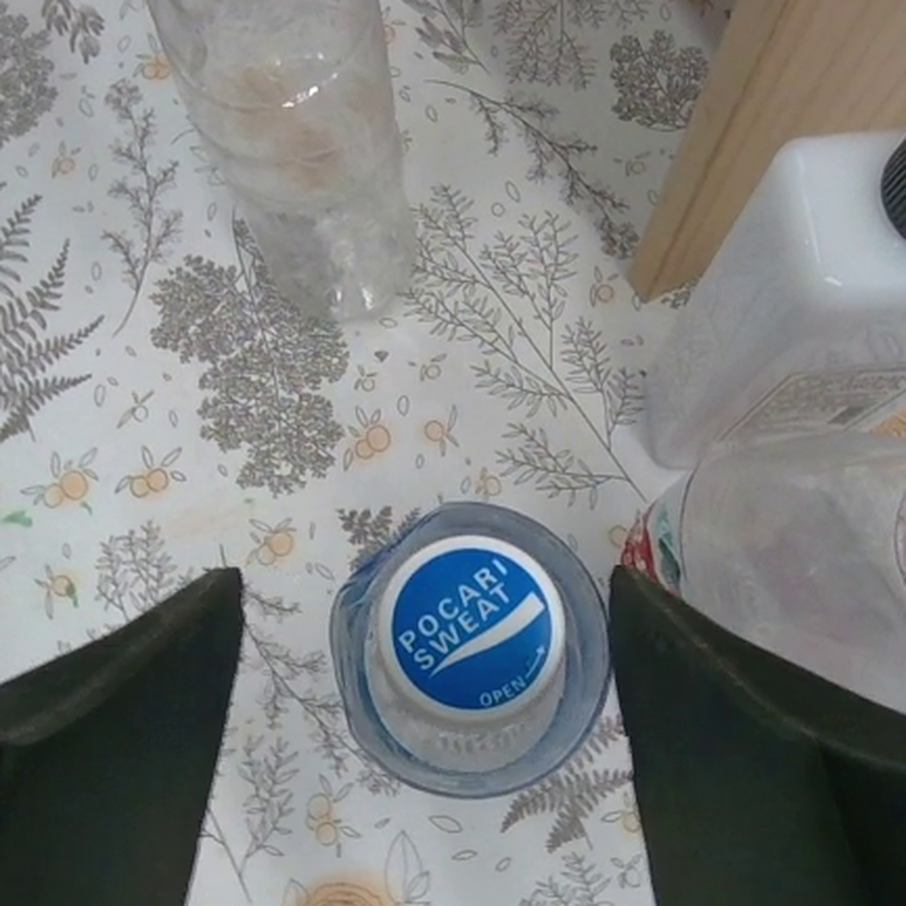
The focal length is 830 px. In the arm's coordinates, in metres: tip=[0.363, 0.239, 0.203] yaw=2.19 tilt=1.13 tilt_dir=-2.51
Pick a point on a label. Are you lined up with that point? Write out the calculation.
Label: pixel (814, 400)
Spot straight below the gripper: (424, 587)
Offset right in the image ≈ 0.117 m
Offset up in the image ≈ 0.070 m
Image right, in the arm's axes = (cos(yaw), sin(yaw)) = (cos(2.19), sin(2.19)) = (-0.580, 0.814)
Image up, in the arm's axes = (-sin(yaw), cos(yaw)) = (-0.814, -0.580)
Move = offset right · image right + offset up · image up = 0.117 · (-0.580, 0.814) + 0.070 · (-0.814, -0.580) = (-0.125, 0.055) m
Goal = tip + move = (0.363, 0.239) + (-0.125, 0.055) = (0.238, 0.294) m
Length of the move = √((-0.125)² + 0.055²) = 0.137 m
Lined up (within 0.02 m)? 0.137 ≥ 0.02, so no
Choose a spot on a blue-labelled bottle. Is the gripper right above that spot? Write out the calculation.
Blue-labelled bottle: pixel (469, 628)
Spot straight below the gripper: (424, 587)
Offset right in the image ≈ 0.009 m
Offset up in the image ≈ -0.009 m
Image right, in the arm's axes = (cos(yaw), sin(yaw)) = (cos(2.19), sin(2.19)) = (-0.580, 0.814)
Image up, in the arm's axes = (-sin(yaw), cos(yaw)) = (-0.814, -0.580)
Move = offset right · image right + offset up · image up = 0.009 · (-0.580, 0.814) + (-0.009) · (-0.814, -0.580) = (0.002, 0.013) m
Goal = tip + move = (0.363, 0.239) + (0.002, 0.013) = (0.365, 0.252) m
Length of the move = √(0.002² + 0.013²) = 0.013 m
Lined up (within 0.02 m)? 0.013 < 0.02, so yes
